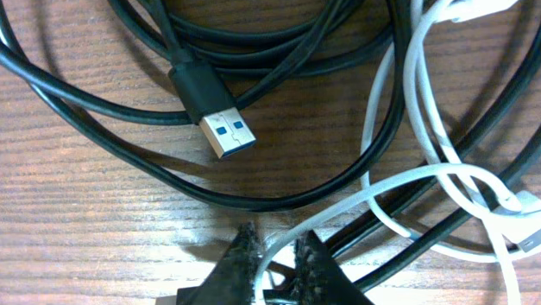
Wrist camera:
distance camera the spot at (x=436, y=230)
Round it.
0.10 metres.
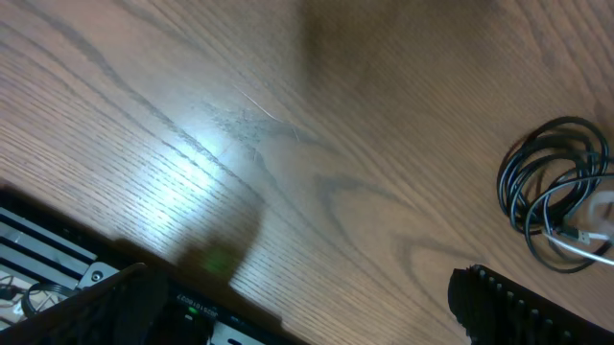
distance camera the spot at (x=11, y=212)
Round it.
0.27 metres.
